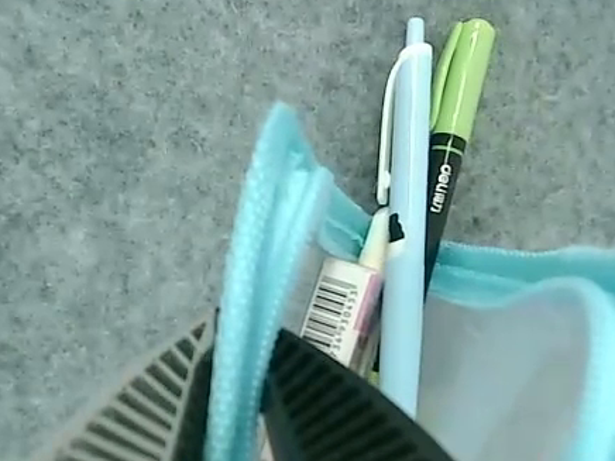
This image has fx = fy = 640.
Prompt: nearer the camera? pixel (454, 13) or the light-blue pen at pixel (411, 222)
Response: the light-blue pen at pixel (411, 222)

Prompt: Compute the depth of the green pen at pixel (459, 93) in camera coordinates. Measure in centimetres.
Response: 17.8 cm

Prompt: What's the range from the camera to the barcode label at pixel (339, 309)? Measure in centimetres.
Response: 15.8 cm

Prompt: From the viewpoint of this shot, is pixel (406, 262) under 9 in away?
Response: yep

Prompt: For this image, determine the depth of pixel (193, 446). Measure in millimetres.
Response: 103 mm

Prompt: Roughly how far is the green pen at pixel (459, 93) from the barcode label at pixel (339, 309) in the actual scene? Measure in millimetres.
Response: 69 mm

